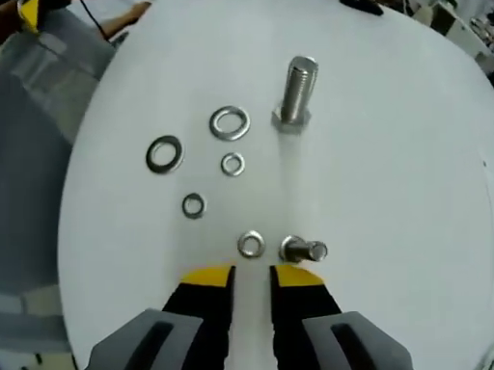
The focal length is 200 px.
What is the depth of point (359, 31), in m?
0.232
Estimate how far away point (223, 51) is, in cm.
20.8
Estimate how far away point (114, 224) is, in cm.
14.5
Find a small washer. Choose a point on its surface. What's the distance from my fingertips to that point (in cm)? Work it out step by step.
Where the fingertips would meet: at (251, 269), depth ≈ 12.5 cm
Small washer: at (252, 245), depth ≈ 13.7 cm
Forward = object depth − fingertip depth = 13.7 − 12.5 = 1.2 cm
Right of the fingertips ≈ 0.1 cm
Down from the fingertips ≈ -1.3 cm
Straight-line distance = √(forward² + right² + down²) = √(1.2² + 0.1² + (-1.3)²) = 1.8 cm
